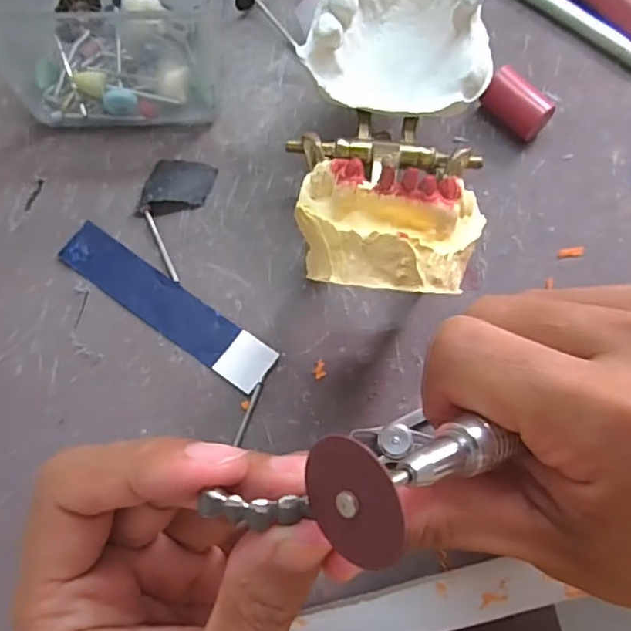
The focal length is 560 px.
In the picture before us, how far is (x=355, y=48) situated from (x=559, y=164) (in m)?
0.106

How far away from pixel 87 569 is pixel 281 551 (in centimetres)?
5.4

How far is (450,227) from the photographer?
17.4 centimetres

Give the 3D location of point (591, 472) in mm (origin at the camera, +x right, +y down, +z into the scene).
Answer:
(57, 33, 113)

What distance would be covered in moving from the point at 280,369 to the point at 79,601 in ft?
0.383

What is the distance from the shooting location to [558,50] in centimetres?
29.3

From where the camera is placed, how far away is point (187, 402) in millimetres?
217

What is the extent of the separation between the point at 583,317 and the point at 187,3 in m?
0.246

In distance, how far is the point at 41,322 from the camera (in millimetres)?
228

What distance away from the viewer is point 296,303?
23.6 centimetres

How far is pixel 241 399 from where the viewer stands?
21.7 centimetres

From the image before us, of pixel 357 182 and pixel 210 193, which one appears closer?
pixel 357 182

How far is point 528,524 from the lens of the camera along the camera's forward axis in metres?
0.131

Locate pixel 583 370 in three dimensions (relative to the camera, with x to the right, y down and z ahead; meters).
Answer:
(0.056, 0.013, 0.117)

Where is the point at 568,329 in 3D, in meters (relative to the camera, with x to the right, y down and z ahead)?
(0.059, 0.005, 0.133)

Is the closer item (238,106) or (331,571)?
(331,571)

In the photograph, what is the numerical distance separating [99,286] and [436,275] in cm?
14.3

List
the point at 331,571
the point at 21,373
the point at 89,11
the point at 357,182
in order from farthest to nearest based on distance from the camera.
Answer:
1. the point at 89,11
2. the point at 21,373
3. the point at 331,571
4. the point at 357,182

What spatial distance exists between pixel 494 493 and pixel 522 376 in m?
0.033

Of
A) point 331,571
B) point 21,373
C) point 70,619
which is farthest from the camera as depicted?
point 21,373

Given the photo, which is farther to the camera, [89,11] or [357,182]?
[89,11]

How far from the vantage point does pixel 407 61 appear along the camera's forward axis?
241 mm

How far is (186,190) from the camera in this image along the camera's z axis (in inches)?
9.89
